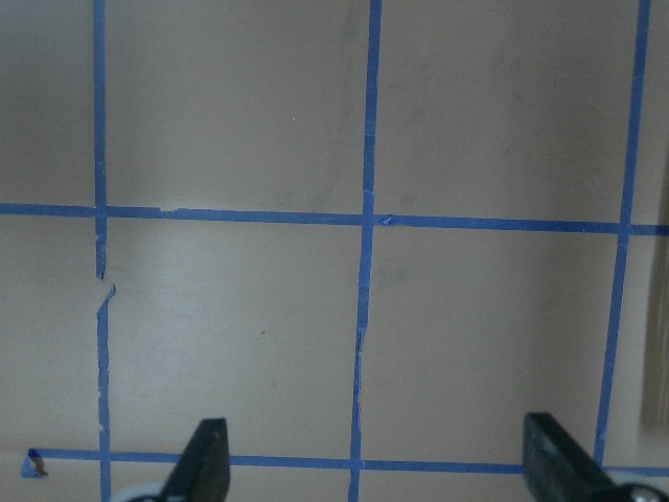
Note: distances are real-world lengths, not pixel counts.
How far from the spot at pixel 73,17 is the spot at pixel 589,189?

48.5 centimeters

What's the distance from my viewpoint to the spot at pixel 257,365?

46.4 centimeters

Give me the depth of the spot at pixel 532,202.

44.5 centimeters

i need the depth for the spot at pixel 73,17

42.4 centimeters

